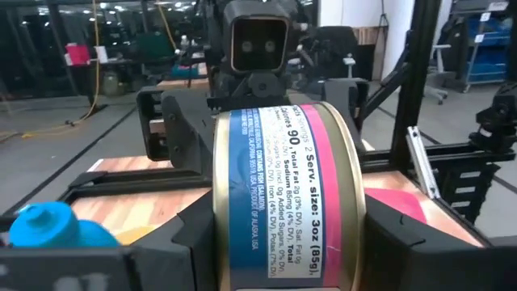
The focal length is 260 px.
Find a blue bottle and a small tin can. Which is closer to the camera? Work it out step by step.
Blue bottle: at (47, 226), depth ≈ 22.8 cm
Small tin can: at (289, 208), depth ≈ 7.5 cm
Depths: 7.5 < 22.8
Answer: small tin can
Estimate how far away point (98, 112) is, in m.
4.08
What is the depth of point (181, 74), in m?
1.89
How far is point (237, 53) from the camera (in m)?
0.20
